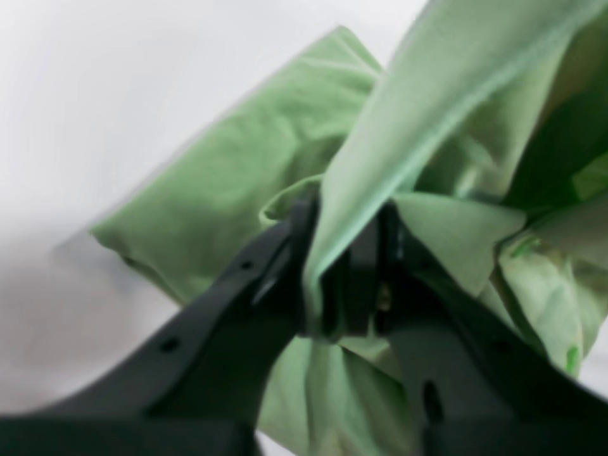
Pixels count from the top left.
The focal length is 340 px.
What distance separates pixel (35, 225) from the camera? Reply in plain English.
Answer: 169 mm.
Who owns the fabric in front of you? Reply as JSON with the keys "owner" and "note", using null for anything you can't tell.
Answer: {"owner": null, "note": "The photo doesn't show who owns the fabric, so I can't tell."}
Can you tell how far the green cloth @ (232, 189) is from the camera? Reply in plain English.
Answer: 169 mm or so.
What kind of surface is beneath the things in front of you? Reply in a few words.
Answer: A plain, whitish surface
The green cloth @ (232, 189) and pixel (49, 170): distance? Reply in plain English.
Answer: They're about 85 mm apart.
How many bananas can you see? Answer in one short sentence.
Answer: There are no bananas in view.
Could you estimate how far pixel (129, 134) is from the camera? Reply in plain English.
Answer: Roughly 182 mm from the viewpoint.
